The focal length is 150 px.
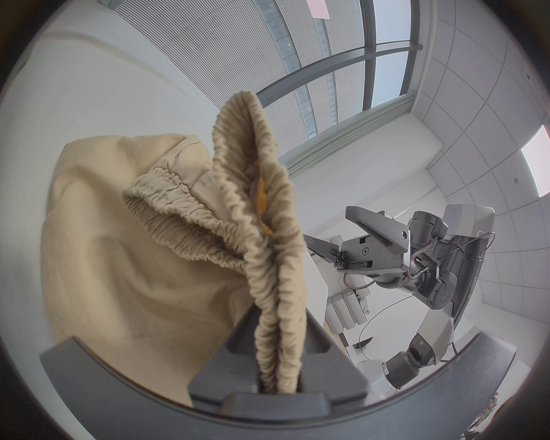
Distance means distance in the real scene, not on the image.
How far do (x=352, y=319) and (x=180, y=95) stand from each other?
2.99m

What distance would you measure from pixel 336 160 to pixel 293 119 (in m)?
0.89

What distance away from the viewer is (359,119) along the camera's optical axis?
4.766 feet

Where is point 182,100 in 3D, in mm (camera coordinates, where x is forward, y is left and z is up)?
(360, 309, 403)

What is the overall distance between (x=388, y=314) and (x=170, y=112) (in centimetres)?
339.6

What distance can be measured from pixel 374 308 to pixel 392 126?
9.708 ft

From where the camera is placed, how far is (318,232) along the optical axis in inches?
88.67

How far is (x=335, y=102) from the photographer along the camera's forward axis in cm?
132.3

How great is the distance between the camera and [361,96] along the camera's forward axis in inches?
52.80

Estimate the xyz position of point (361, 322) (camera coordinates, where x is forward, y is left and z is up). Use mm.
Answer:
(1897, -1396, -1653)

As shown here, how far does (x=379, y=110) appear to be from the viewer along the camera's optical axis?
1388 millimetres

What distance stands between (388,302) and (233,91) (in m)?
3.43

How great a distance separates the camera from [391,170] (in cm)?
164.9

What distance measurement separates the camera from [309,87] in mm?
1073

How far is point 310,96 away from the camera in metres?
1.16

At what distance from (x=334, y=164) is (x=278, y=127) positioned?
0.97m

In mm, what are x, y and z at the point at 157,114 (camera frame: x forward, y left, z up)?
(217, 246, 222)

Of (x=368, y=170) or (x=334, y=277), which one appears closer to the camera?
(x=368, y=170)

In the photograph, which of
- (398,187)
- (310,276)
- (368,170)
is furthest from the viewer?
(398,187)

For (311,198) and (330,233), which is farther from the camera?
(330,233)

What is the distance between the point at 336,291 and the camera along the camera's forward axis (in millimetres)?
2299

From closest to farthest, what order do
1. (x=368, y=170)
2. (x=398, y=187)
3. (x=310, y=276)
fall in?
(x=310, y=276) → (x=368, y=170) → (x=398, y=187)

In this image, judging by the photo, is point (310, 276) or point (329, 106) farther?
point (329, 106)
